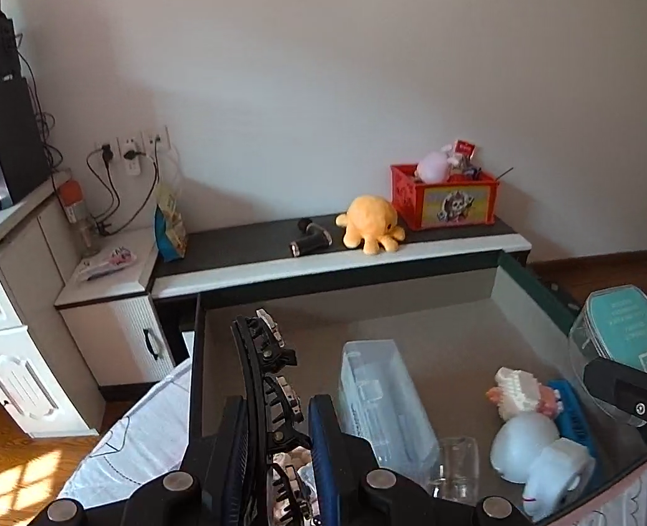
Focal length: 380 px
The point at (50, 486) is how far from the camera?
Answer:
31.1 in
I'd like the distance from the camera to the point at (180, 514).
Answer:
2.4 in
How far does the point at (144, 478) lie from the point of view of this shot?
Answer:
7.9 in
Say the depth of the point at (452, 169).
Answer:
50.0 in
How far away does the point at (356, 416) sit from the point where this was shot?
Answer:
7.6 in
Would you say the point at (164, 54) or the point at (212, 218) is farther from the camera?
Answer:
The point at (212, 218)
